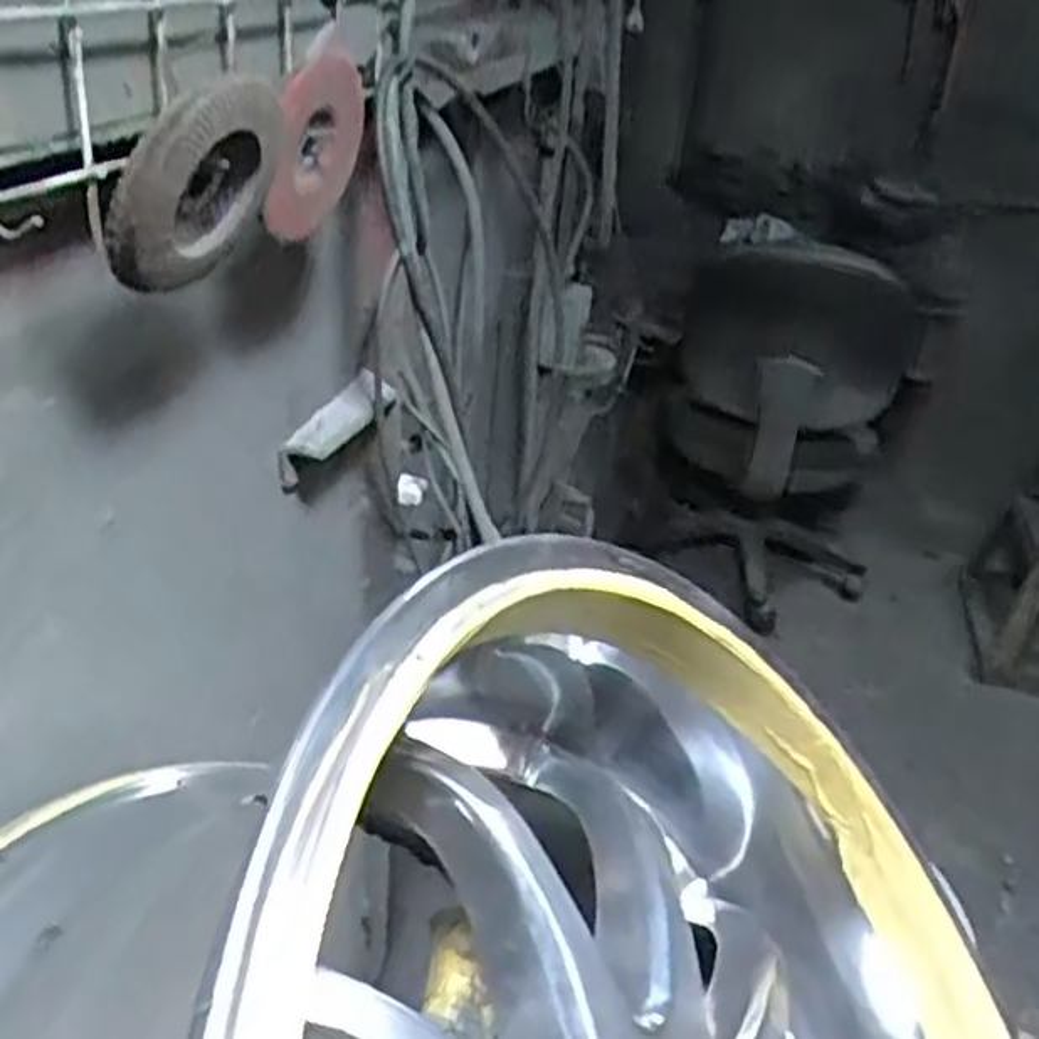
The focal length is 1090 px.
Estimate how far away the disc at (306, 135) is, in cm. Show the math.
Edges: (330, 49), (300, 242)
Actual span ~ 10.0 cm
Span in the image = sqrt((330 - 300)**2 + (242 - 49)**2) = 195 px
Distance from the camera = focal length * actual span / span in the image = 1090 * 10.0 / 195 = 55.9 cm
